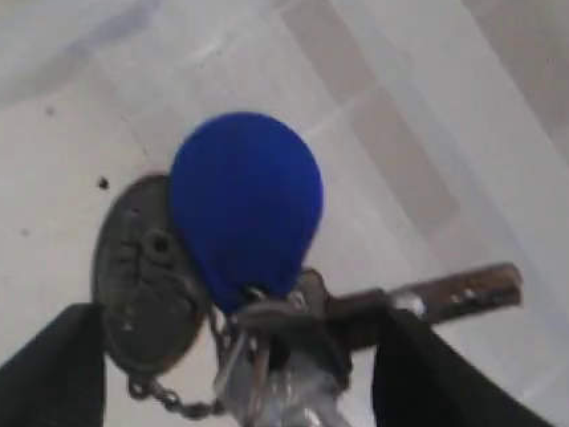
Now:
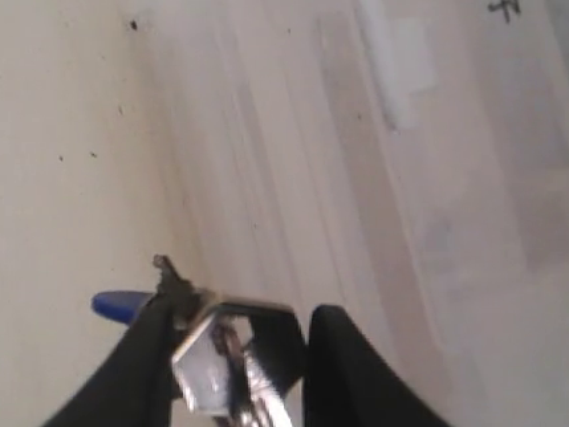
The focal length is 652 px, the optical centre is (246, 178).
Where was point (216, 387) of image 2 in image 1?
moved
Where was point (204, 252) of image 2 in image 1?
out of view
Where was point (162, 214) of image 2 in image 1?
out of view
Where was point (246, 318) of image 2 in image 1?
moved
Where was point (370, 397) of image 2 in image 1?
on the gripper
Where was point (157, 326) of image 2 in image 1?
on the gripper
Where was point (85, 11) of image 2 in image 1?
out of view
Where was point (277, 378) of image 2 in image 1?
moved
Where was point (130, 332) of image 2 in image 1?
on the gripper
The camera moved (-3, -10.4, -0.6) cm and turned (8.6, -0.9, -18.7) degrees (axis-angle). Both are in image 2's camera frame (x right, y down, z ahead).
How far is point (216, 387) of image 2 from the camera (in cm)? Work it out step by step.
Same point in image 1: it moved, so can't triangulate
Depth by eye ~ 11.8 cm
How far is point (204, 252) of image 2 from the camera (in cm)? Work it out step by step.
Same point in image 1: out of view, so can't triangulate
Depth by eye ~ 28.9 cm
